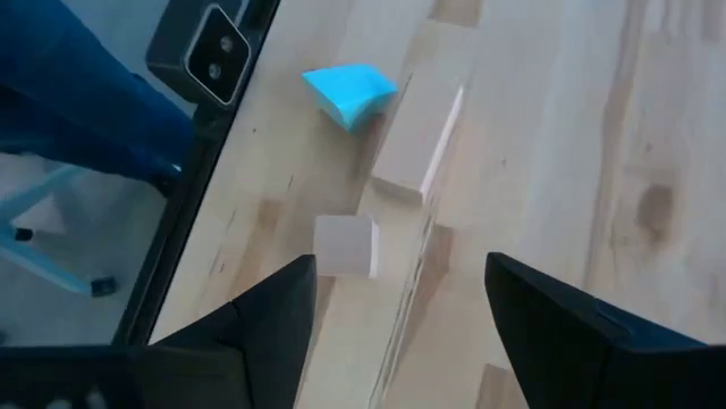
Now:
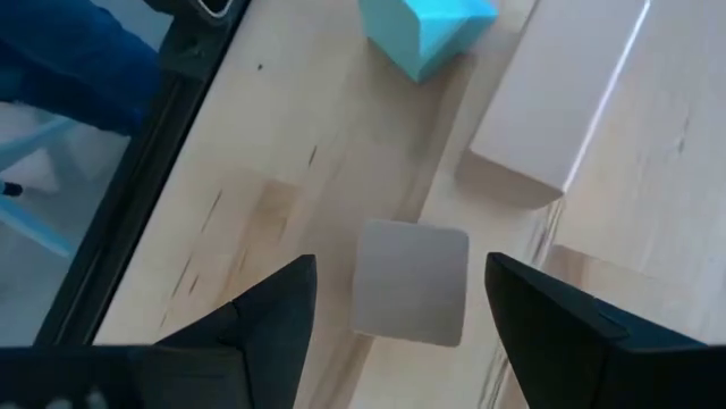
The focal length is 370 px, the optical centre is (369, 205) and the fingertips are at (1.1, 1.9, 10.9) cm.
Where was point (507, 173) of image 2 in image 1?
[393, 184]
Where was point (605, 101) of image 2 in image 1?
[445, 138]
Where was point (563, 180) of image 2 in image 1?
[419, 185]
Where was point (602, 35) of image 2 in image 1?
[441, 102]
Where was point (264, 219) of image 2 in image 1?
[263, 223]
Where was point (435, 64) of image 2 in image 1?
[358, 123]
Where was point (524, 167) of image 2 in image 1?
[400, 180]
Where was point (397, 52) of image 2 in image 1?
[336, 119]
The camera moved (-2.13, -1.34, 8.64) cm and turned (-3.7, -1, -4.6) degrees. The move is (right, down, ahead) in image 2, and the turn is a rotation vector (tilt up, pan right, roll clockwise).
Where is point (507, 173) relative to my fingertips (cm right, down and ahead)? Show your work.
Same point in image 1: (393, 184)
Lens distortion: small
Without the rotation = (393, 184) rotated by (3.7, 1, 4.6) degrees = (402, 162)
Shift in x = 402 - 507 = -105 px
Pixels from centre = 402 - 369 = 33 px
Depth = (focal length * move right - pixels from centre * move ahead) / shift = (370 * (-2.13) - 33 * 8.64) / (-105) = (-788.1 - 285.12) / (-105) = -1073.22 / (-105) = 10.2 cm
Right of the camera = (x - centre x) * depth / focal length = (507 - 369) * 10.2 / 370 = 3.8 cm
Down from the camera = (y - centre y) * depth / focal length = (173 - 205) * 10.2 / 370 = -0.9 cm
From the fingertips = (right, down, depth) - fingertips = (3.8, -0.9, 10.2) - (1.1, 1.9, 10.9) = (2.7, -2.8, -0.7) cm
If I closed now, would that point be between the fingertips? no
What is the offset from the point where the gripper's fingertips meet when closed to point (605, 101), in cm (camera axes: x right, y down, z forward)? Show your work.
Same point in image 1: (445, 138)
Lens distortion: small
Without the rotation = (445, 138) rotated by (3.7, 1, 4.6) degrees = (459, 119)
Shift in x = 459 - 605 = -146 px
Pixels from centre = 459 - 369 = 90 px
Depth = (focal length * move right - pixels from centre * move ahead) / shift = (370 * (-2.13) - 90 * 8.64) / (-146) = (-788.1 - 777.6) / (-146) = -1565.7 / (-146) = 10.7 cm
Right of the camera = (x - centre x) * depth / focal length = (605 - 369) * 10.7 / 370 = 6.8 cm
Down from the camera = (y - centre y) * depth / focal length = (101 - 205) * 10.7 / 370 = -3.0 cm
From the fingertips = (right, down, depth) - fingertips = (6.8, -3.0, 10.7) - (1.1, 1.9, 10.9) = (5.7, -4.9, -0.2) cm
If I closed now, would that point be between the fingertips? no
